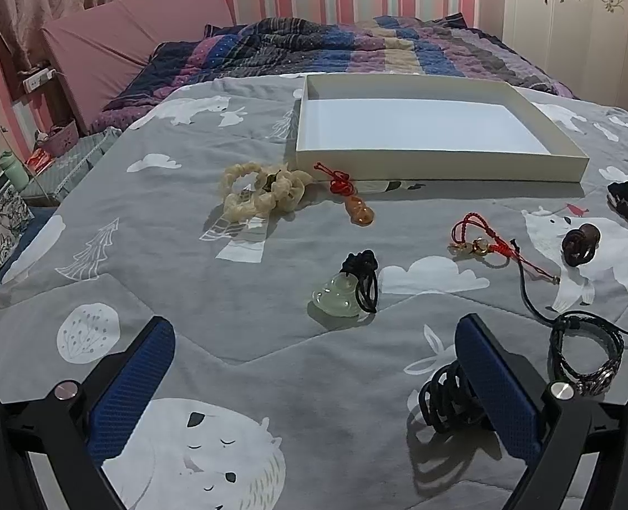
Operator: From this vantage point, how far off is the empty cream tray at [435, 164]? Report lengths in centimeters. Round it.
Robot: The empty cream tray at [435, 164] sits about 30 cm away.
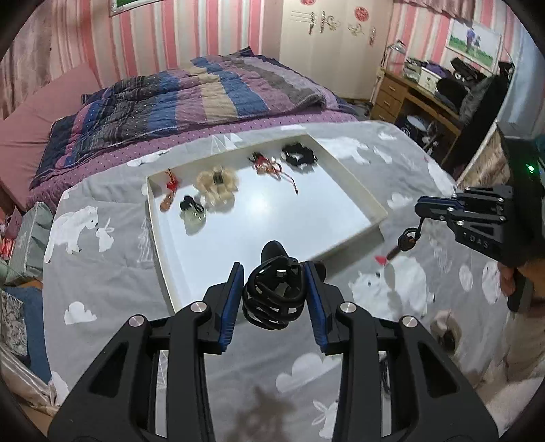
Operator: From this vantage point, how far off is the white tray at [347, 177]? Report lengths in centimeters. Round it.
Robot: The white tray at [347, 177] sits about 36 cm away.
